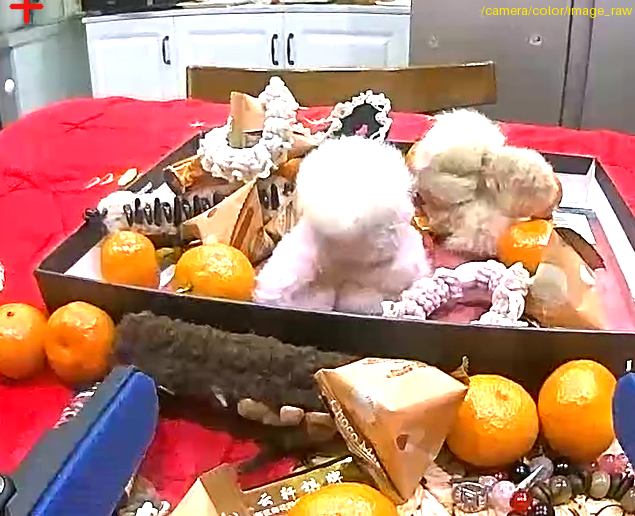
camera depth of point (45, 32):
1889mm
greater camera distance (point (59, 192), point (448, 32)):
point (448, 32)
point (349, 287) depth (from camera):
262mm
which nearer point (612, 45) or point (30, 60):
point (612, 45)
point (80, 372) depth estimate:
227mm
